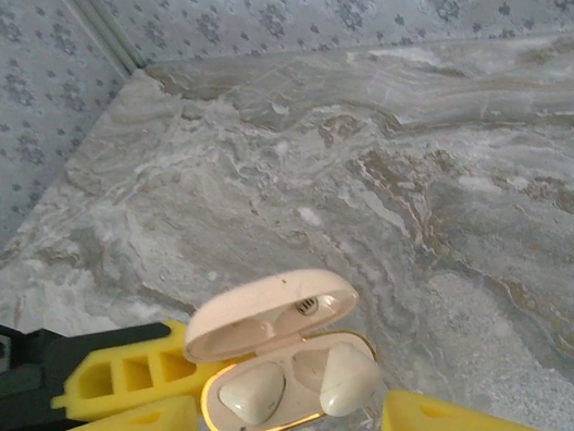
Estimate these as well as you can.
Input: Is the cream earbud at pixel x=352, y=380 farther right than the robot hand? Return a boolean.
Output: true
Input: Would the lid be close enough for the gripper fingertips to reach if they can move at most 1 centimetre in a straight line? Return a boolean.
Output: false
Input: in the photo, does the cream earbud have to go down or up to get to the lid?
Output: up
